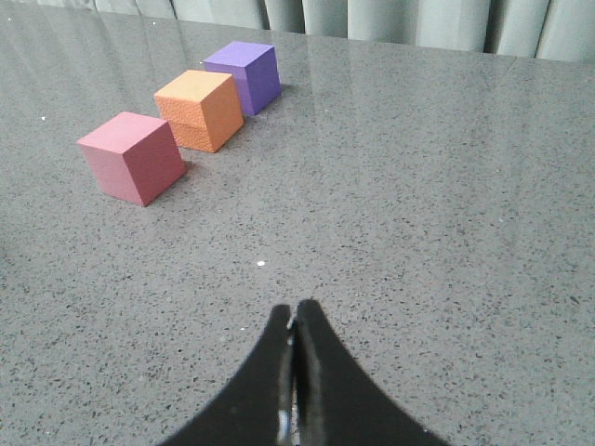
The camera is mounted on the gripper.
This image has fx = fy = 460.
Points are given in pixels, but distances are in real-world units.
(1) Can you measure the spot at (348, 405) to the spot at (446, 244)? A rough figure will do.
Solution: It's about 29cm.
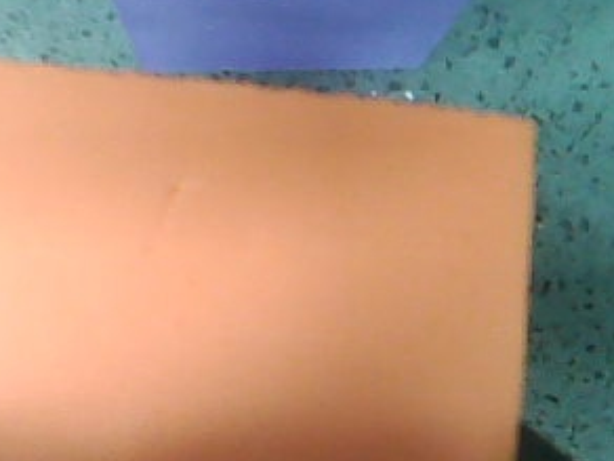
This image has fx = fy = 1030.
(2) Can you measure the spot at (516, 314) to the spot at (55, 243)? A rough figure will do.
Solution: It's about 4cm.
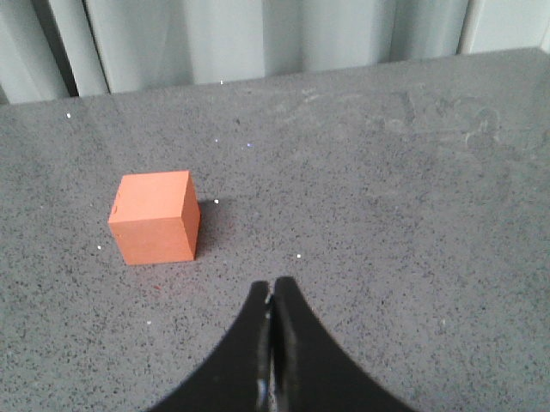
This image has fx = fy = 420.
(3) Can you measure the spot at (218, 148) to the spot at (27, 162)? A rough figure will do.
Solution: It's about 23cm.
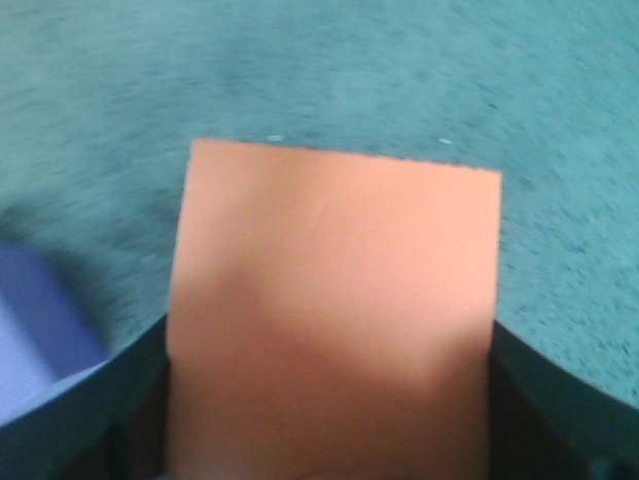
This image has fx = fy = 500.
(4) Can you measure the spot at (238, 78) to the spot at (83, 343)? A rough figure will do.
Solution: It's about 14cm.
